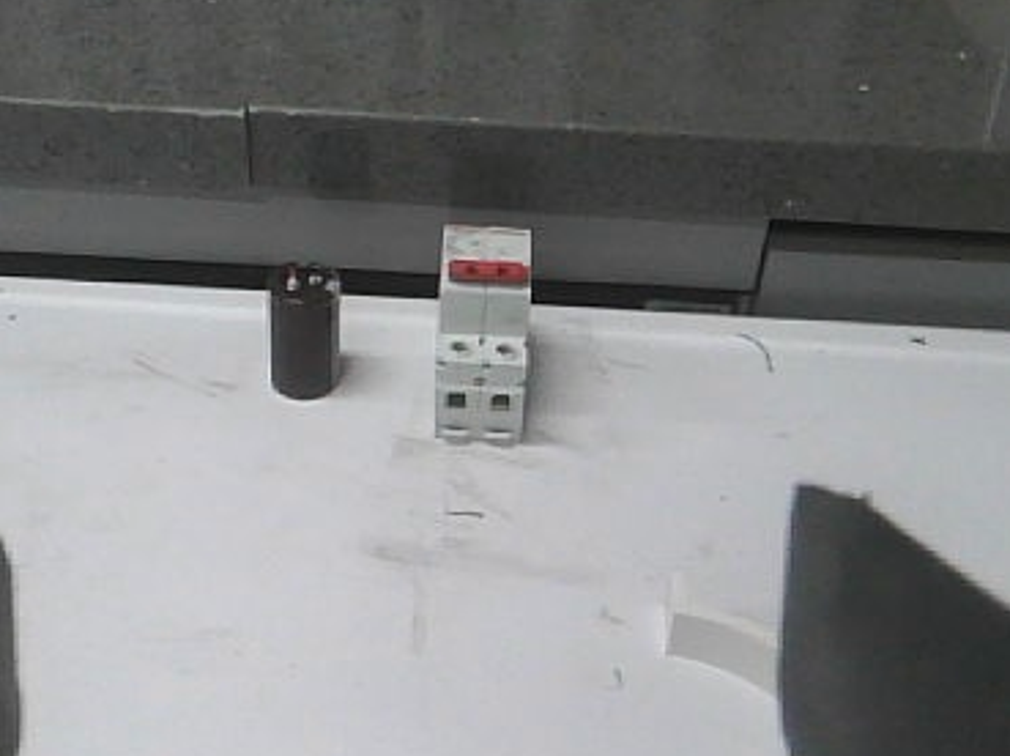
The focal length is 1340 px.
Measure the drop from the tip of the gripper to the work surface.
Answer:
27.4 centimeters
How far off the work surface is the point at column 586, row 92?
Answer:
9.4 centimeters
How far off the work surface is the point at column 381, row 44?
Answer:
9.5 centimeters
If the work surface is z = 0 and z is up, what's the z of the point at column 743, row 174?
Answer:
7.7 centimeters
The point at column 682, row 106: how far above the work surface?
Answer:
9.5 centimeters
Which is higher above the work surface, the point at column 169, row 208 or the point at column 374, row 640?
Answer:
The point at column 169, row 208
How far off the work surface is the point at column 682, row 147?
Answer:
8.8 centimeters
